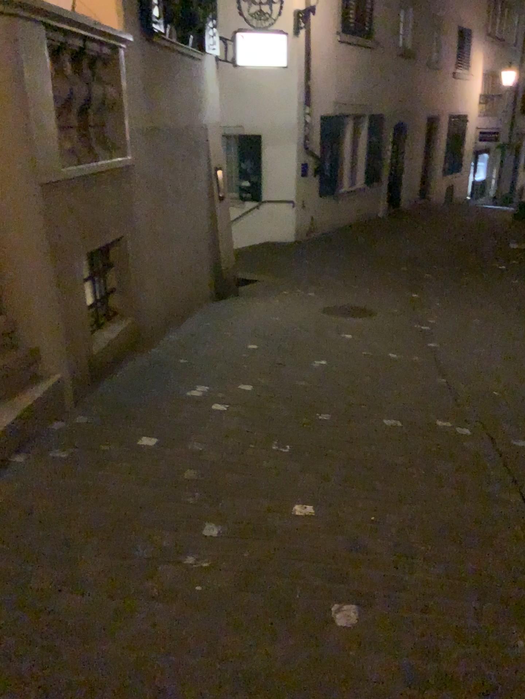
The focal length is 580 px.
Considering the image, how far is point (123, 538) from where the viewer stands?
2.35 metres

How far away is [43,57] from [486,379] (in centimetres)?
379

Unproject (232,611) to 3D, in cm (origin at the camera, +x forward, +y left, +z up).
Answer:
(197, 10, -92)

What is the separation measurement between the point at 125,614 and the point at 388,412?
238 centimetres

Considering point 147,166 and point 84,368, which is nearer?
point 84,368

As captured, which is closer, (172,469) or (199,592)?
(199,592)

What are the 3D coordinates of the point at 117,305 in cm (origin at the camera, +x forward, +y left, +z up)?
(473, 118, 29)

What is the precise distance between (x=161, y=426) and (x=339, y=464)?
1.08 meters

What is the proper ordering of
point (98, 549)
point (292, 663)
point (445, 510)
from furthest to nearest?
point (445, 510)
point (98, 549)
point (292, 663)

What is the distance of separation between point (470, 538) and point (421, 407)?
158 cm

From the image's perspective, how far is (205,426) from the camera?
3.49 m

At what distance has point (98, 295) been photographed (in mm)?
4504

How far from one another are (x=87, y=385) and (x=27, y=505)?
1519 millimetres

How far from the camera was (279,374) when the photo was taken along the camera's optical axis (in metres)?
4.52

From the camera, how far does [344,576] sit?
218 cm

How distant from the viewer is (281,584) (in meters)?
2.11

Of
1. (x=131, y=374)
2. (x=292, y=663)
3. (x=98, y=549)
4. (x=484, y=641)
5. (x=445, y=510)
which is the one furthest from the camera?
(x=131, y=374)

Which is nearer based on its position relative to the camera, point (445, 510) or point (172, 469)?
point (445, 510)

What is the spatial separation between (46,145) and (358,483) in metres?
2.49

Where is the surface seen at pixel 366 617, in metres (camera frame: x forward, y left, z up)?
(1.97, -0.36, -0.94)

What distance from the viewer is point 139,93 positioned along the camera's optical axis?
15.4ft

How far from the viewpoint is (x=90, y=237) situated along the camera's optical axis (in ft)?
12.9

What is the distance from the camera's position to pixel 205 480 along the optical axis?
285 centimetres
